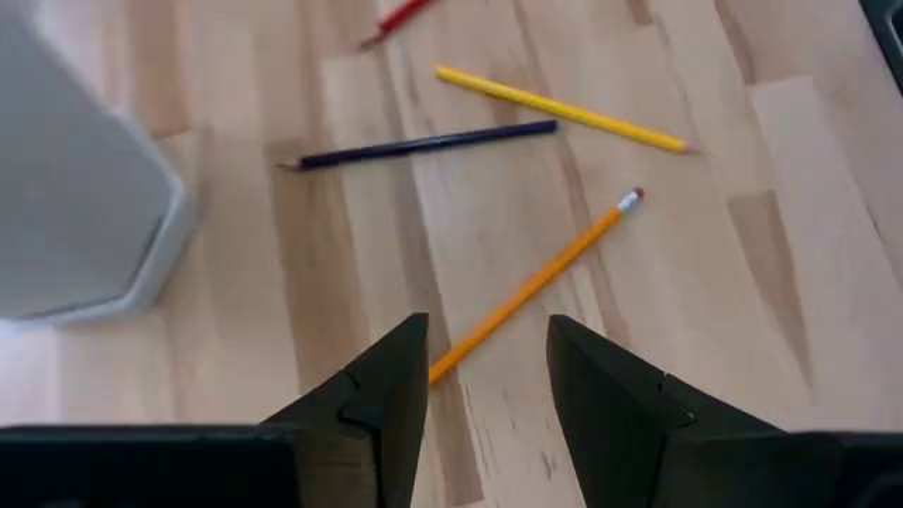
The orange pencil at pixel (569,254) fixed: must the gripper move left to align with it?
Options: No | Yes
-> No
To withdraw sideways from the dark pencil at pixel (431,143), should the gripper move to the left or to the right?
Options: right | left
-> right
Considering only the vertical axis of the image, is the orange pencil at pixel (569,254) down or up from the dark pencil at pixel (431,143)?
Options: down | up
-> down
